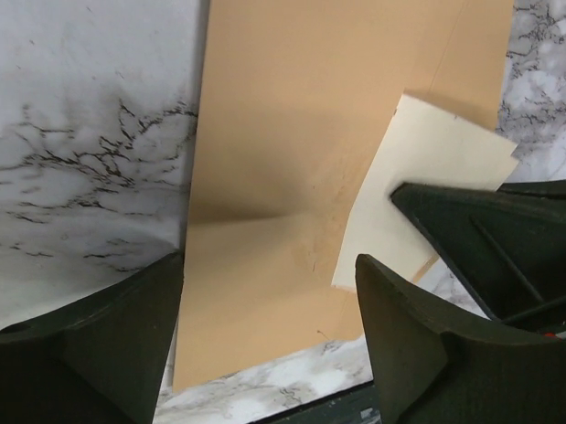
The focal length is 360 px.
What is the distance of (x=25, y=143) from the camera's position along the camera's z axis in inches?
4.10

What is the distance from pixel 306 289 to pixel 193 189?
9.8 centimetres

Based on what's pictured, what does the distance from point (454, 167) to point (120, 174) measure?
14.5 cm

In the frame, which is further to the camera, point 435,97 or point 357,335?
point 357,335

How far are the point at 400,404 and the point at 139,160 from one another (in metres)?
0.110

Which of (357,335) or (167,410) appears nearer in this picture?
(167,410)

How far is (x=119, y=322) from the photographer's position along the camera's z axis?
0.294 feet

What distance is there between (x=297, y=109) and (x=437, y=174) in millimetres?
80

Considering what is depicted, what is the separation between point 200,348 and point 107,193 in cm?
10.4

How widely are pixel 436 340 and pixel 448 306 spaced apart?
0.022m

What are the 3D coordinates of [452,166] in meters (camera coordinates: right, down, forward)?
(0.080, -0.021, 0.169)

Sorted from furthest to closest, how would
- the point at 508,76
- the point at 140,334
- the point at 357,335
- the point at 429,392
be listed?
the point at 357,335 → the point at 508,76 → the point at 140,334 → the point at 429,392

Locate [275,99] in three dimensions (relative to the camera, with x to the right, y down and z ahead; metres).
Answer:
(-0.003, -0.042, 0.134)

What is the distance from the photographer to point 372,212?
191 mm

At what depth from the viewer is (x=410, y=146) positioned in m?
0.172

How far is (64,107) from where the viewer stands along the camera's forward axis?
104 mm

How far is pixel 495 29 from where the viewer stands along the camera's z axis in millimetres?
166

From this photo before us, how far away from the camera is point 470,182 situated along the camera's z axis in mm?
169

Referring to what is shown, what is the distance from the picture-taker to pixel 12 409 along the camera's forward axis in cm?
5.8

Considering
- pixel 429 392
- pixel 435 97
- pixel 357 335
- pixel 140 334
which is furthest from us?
pixel 357 335

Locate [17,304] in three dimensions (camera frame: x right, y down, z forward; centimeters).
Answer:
(-9.6, 3.4, 12.9)

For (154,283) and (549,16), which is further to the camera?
(549,16)

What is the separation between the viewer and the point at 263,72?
0.126 m
